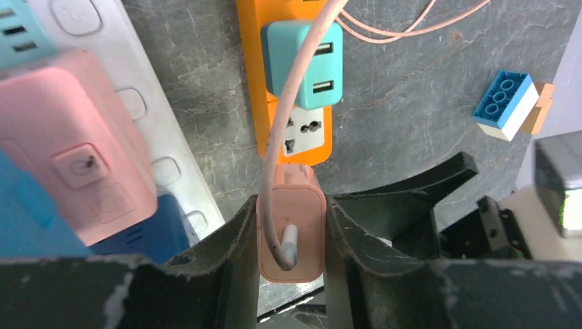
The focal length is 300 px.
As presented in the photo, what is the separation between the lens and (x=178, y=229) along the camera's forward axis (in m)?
0.147

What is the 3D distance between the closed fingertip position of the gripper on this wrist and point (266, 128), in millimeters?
68

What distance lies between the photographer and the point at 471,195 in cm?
44.4

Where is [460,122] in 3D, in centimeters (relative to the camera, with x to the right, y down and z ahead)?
(19.8, -5.2, 35.4)

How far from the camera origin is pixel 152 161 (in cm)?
16.5

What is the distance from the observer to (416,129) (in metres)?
0.317

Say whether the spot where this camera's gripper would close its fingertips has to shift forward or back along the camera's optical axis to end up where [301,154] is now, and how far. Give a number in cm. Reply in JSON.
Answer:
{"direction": "forward", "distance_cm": 6.5}

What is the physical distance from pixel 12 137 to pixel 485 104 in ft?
1.390

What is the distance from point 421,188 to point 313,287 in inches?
7.28

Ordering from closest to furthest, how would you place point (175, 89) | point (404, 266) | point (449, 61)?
point (404, 266) < point (175, 89) < point (449, 61)

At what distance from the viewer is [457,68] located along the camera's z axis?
31.2cm

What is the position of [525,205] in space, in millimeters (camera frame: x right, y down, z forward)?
(136, 24, 174)

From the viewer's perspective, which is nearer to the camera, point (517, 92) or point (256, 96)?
point (256, 96)

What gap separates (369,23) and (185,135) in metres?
0.166

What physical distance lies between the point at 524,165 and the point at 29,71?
2.068 ft

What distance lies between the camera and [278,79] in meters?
0.164

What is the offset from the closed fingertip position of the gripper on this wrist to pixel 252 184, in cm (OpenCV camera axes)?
(-3.3, -0.3, 9.2)

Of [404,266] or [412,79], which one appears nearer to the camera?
[404,266]

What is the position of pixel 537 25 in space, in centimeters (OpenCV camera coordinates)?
(29.2, -16.9, 35.6)

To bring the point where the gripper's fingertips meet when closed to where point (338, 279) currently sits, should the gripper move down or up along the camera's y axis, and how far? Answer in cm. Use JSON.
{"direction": "down", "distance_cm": 1.8}

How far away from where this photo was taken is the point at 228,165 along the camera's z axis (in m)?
0.224

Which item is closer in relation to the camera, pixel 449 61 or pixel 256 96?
pixel 256 96

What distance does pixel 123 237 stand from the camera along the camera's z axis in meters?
0.147

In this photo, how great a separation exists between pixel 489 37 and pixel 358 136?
0.194 m

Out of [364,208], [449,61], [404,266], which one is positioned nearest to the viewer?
[404,266]

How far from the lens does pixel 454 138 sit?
36.1 centimetres

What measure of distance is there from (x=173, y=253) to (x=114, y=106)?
0.067 metres
